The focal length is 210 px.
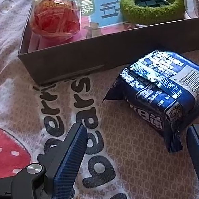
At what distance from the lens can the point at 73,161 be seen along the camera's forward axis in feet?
0.327

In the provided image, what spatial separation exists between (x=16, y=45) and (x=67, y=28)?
0.266 ft

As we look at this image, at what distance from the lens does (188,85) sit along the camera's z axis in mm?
123

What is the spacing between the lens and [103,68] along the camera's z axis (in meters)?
0.180

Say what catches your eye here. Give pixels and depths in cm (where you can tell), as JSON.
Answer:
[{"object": "green ring", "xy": [152, 3]}, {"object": "red wrapped snack", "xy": [54, 16], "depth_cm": 17.9}, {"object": "grey tray", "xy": [129, 58]}, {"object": "blue snack packet", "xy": [165, 90], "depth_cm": 12.1}]

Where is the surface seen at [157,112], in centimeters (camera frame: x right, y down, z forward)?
(3.4, 0.8, 12.0)

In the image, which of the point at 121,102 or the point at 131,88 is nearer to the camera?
the point at 131,88

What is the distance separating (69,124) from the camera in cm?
15.5

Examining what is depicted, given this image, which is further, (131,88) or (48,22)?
(48,22)

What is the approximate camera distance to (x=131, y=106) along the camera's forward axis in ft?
0.470

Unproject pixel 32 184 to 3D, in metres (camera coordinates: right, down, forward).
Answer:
(-0.028, 0.034, 0.076)

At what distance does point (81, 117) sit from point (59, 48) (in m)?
0.057

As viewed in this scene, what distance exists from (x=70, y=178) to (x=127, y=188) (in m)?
0.046

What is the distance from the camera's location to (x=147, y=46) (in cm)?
16.7

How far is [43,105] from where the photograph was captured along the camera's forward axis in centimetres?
16.9

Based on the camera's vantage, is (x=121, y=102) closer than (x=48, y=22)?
Yes

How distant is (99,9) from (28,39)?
0.097m

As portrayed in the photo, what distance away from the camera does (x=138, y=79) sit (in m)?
0.133
